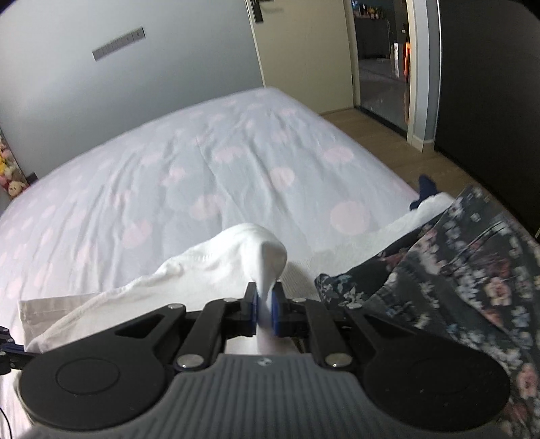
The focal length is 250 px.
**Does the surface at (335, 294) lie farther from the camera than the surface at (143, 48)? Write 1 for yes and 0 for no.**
0

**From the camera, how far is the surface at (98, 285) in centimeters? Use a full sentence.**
From where the picture was taken, the surface at (98, 285) is about 35.6 cm away.

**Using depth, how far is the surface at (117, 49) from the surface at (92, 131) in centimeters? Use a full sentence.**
The distance separating the surface at (117, 49) and the surface at (92, 131) is roughly 67.7 cm.

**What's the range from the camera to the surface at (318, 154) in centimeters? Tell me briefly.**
The depth of the surface at (318, 154) is 51.5 cm.

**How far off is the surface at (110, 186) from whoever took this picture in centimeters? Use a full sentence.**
Looking through the camera, the surface at (110, 186) is about 60.1 cm away.

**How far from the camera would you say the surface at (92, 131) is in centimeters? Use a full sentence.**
Relative to the camera, the surface at (92, 131) sits at a depth of 152.1 cm.

